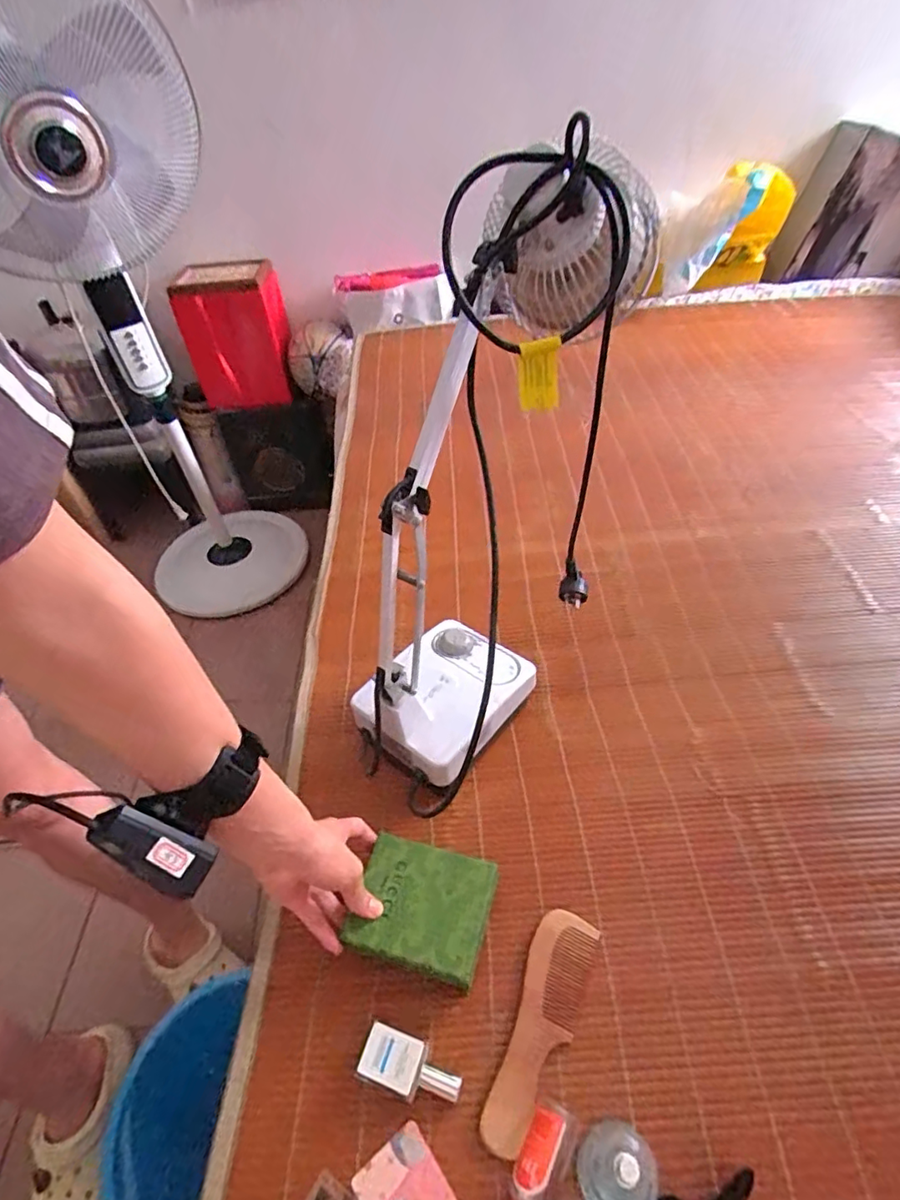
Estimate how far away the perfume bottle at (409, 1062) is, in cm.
44.9
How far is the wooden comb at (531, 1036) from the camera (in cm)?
46.8
